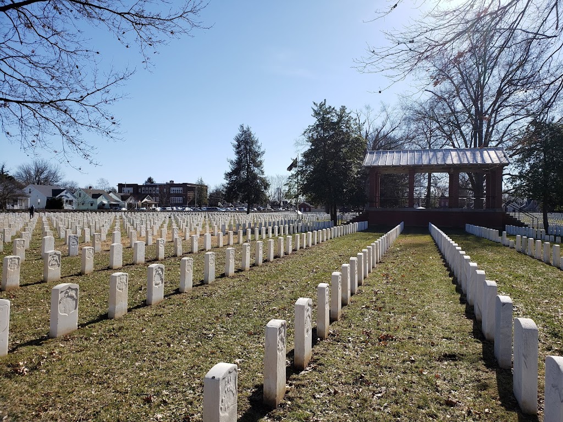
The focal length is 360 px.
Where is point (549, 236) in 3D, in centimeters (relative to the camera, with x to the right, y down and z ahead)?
(1396, 133, 1852)

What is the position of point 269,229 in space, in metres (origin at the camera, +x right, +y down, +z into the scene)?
(-0.69, 1.02, 19.72)

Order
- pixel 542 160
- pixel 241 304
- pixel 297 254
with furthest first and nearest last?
1. pixel 542 160
2. pixel 297 254
3. pixel 241 304

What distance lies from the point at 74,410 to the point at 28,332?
2534 mm

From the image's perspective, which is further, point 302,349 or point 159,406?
point 302,349

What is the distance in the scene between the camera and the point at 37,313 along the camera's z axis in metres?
6.03

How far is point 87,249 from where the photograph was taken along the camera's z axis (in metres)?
9.14

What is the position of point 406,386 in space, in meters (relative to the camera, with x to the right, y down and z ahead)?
(1.34, 1.88, 3.81)

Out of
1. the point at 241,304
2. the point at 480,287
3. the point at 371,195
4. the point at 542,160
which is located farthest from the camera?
the point at 371,195

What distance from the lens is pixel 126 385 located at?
3803mm

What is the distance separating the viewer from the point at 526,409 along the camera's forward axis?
3268mm

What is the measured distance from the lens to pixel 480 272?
232 inches

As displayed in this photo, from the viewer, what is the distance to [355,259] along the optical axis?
7664 mm

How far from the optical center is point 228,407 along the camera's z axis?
279 centimetres

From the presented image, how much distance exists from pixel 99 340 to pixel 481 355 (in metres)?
5.14

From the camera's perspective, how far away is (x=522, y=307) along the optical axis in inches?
258

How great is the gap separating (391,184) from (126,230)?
29695 millimetres

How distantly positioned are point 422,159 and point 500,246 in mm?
15782

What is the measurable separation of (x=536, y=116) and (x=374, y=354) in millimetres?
3925

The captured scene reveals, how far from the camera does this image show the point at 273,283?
8617 millimetres

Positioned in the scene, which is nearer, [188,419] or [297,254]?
[188,419]

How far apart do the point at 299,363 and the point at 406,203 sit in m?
38.7

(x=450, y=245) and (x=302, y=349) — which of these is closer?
(x=302, y=349)
